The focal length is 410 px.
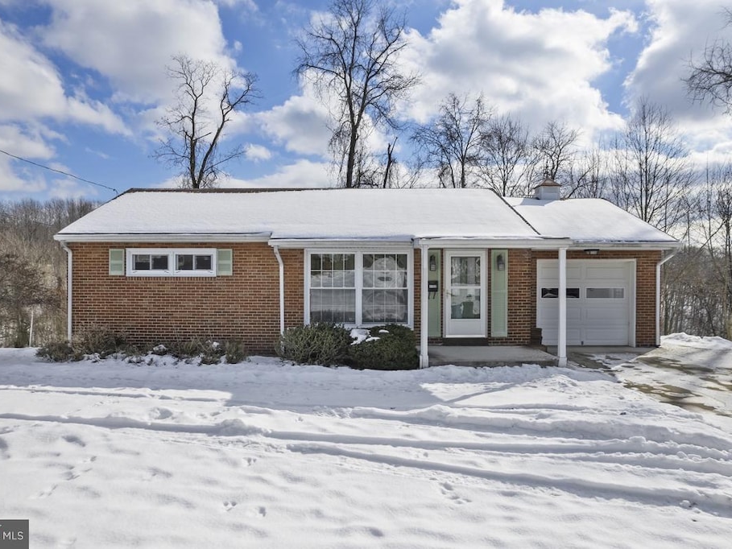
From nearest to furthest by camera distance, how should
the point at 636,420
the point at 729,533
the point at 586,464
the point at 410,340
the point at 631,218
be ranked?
the point at 729,533 → the point at 586,464 → the point at 636,420 → the point at 410,340 → the point at 631,218

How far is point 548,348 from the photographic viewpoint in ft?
30.9

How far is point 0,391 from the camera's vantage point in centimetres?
618

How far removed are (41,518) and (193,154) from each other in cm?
2309

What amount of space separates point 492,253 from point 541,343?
8.38ft

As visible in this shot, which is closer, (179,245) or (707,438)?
(707,438)

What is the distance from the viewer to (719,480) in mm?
3807

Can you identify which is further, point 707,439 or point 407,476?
point 707,439

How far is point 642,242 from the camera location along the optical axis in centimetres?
980

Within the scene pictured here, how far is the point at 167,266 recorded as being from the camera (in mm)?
8989

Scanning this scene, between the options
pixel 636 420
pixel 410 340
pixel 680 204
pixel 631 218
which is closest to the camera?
pixel 636 420

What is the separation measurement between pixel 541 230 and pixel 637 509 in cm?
760

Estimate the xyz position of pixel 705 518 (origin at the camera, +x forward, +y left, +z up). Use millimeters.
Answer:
(3275, -2628, -1892)

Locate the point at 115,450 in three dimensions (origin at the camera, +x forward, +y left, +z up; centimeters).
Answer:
(405, 253, -178)

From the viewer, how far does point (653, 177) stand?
20718mm

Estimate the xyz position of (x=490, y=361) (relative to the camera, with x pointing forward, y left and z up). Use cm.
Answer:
(792, -238, -166)

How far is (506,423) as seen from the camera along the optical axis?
199 inches

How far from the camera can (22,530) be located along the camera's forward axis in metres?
2.81

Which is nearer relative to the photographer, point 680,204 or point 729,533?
point 729,533

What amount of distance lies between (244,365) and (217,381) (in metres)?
0.95

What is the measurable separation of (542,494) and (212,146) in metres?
24.0

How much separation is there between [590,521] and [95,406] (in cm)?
579

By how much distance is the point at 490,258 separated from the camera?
31.9ft
